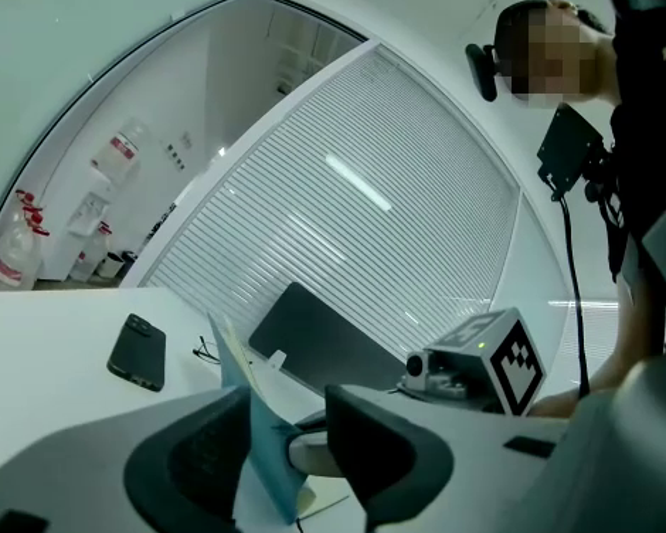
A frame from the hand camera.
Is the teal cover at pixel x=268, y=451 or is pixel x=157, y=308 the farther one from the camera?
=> Pixel x=157, y=308.
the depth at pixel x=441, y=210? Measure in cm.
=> That's 92.1 centimeters.
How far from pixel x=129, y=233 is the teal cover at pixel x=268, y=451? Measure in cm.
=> That's roughly 261.1 centimeters.
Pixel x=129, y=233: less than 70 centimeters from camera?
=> No
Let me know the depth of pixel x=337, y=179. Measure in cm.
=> That's 75.9 centimeters.
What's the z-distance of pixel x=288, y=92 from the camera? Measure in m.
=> Depth: 2.517 meters.
